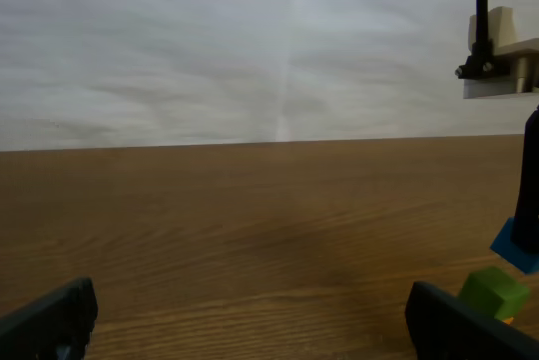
<question>Do you know how far the fingertips are from the green cube at x=494, y=291? [centimeters]</question>
<answer>21.2 cm.</answer>
